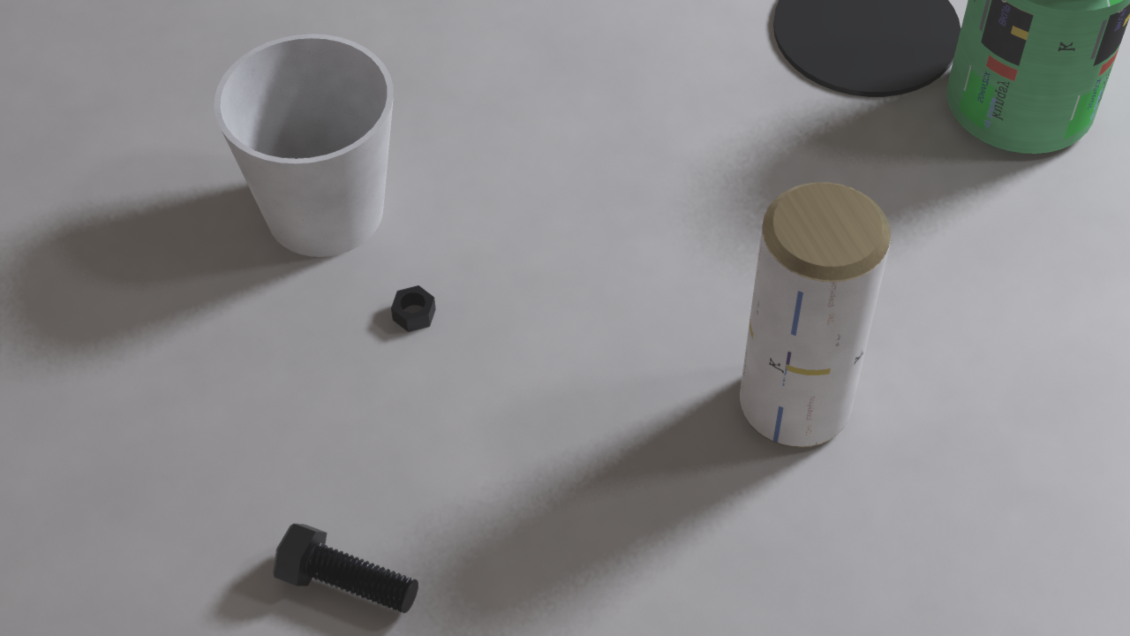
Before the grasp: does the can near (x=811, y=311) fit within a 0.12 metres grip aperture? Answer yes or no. Yes.
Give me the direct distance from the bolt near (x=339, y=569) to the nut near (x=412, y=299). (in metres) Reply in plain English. Best guess: 0.160 metres.
